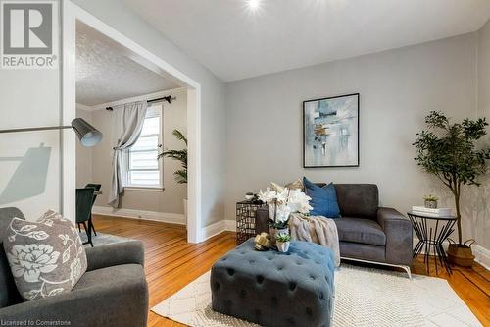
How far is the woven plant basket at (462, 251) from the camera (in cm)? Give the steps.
Edges: (470, 239), (470, 267)
Actual span: about 30.6 cm
Span in the image = 267 - 239 = 28 px
Focal length: about 210 px
Distance from the camera = focal length * actual span / span in the image = 210 * 30.6 / 28 = 229.5 cm
